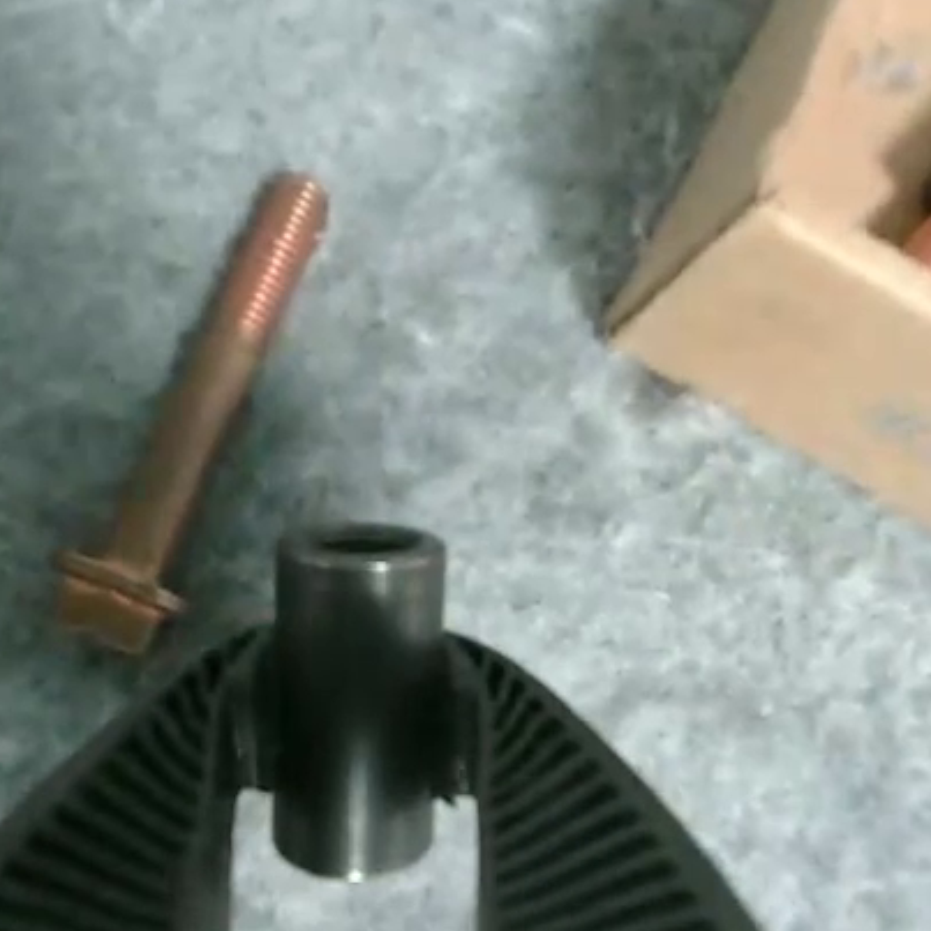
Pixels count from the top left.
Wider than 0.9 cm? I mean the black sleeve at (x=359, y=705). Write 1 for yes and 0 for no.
1
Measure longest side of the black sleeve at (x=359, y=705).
3.8 cm
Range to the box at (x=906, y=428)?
13.9 cm
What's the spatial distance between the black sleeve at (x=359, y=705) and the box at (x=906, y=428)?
8.3 cm
